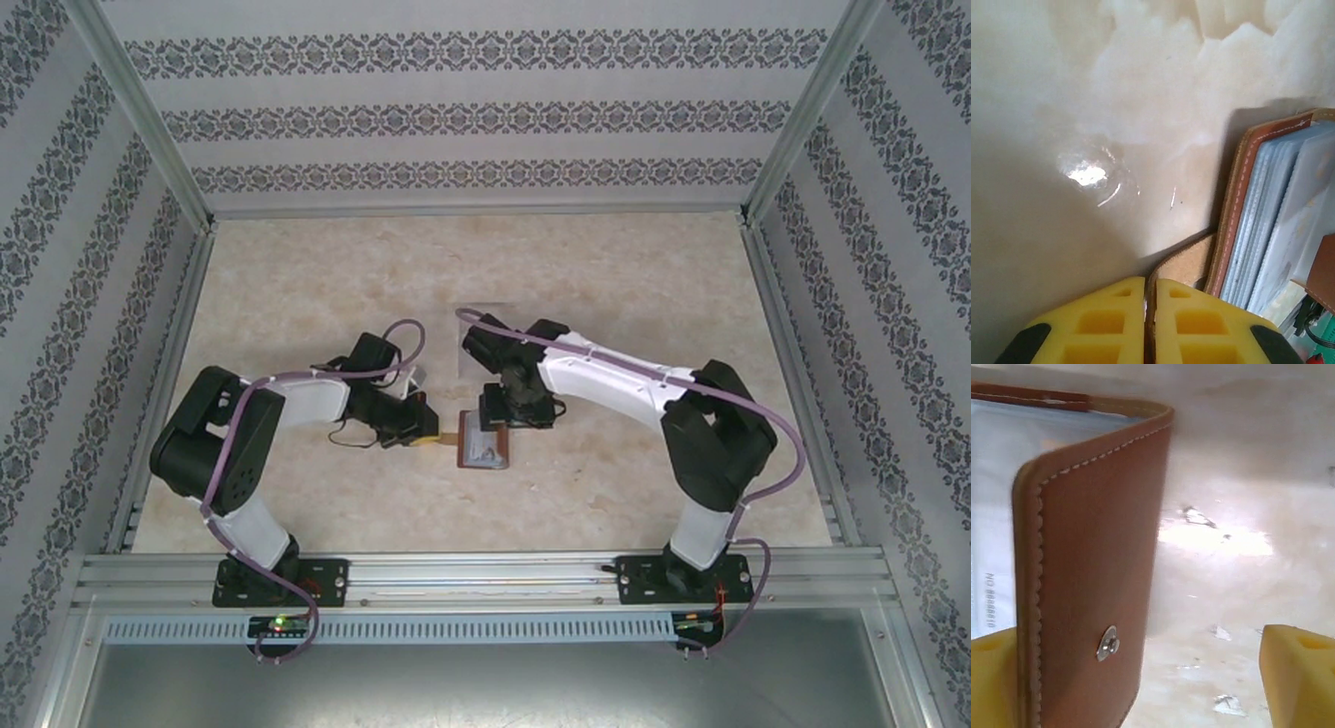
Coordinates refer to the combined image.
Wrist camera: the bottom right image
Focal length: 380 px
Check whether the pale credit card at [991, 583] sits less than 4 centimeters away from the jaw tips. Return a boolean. False
